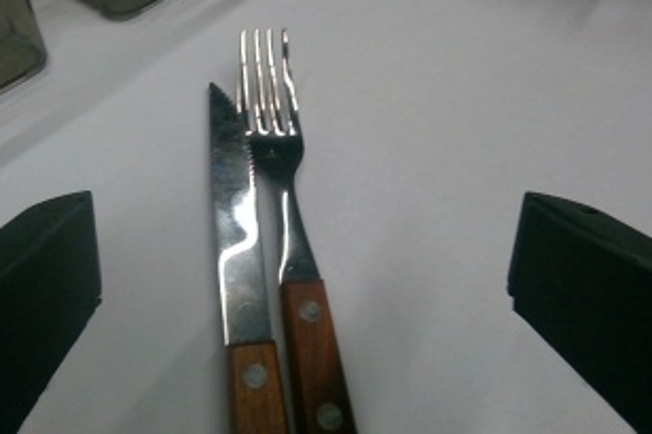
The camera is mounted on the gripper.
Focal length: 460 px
**Question:** I need to know which is nearer the camera, the metal blade or the knife at (x=255, y=371).
**Answer:** knife

